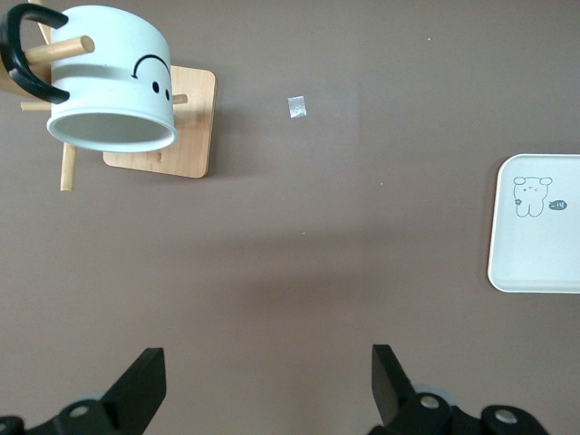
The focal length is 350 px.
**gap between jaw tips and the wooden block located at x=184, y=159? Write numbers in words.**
Forty-three centimetres.

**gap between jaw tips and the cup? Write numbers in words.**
Twenty-one centimetres.

